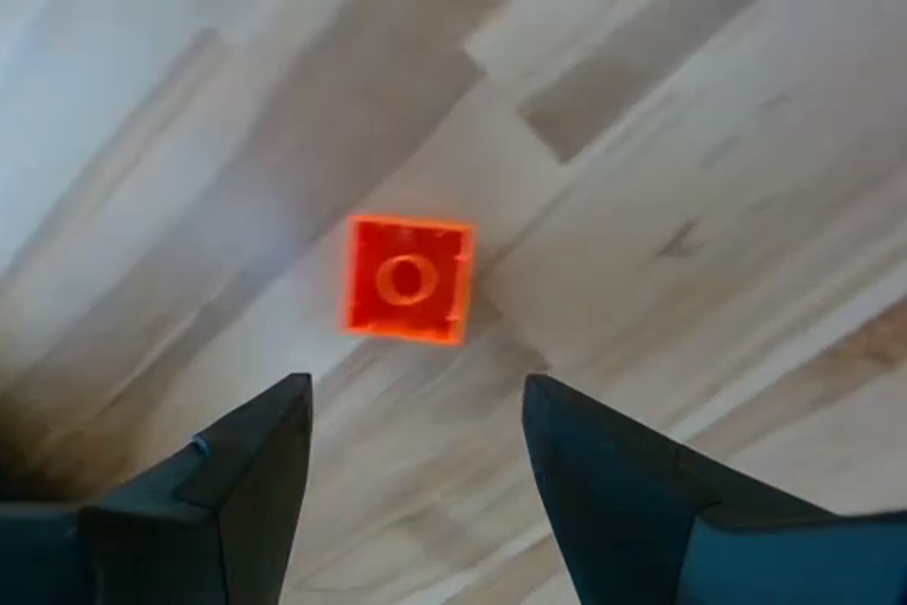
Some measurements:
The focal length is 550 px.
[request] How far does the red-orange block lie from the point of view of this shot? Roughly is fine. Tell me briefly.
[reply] The camera is separated from the red-orange block by 6 in.
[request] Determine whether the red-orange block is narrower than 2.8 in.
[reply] yes
